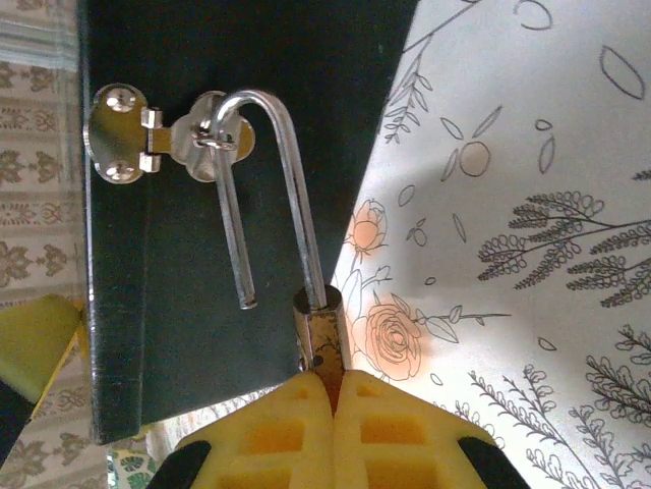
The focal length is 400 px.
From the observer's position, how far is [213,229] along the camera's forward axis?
0.111m

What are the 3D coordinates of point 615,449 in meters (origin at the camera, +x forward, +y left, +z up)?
(0.082, -0.060, -0.043)

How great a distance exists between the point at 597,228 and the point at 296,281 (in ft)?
0.306

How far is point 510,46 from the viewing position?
9.4 cm

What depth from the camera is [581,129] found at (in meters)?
0.083

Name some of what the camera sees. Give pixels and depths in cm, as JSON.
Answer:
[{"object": "padlock", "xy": [323, 331], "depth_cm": 9.0}]

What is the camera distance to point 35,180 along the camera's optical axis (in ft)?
1.943

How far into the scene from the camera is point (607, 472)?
84 millimetres

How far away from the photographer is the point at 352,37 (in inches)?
4.16

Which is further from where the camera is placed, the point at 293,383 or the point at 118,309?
the point at 118,309

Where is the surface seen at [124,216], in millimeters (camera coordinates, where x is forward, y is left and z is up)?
(94, 49, 7)

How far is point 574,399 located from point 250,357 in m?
0.107

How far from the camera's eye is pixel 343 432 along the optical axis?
6.5cm

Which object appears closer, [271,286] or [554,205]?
[554,205]

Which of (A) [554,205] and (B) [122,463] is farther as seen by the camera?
(B) [122,463]

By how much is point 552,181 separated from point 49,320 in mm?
168

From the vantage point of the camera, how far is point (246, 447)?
0.216 ft

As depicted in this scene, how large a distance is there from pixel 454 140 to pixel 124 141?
0.268 ft
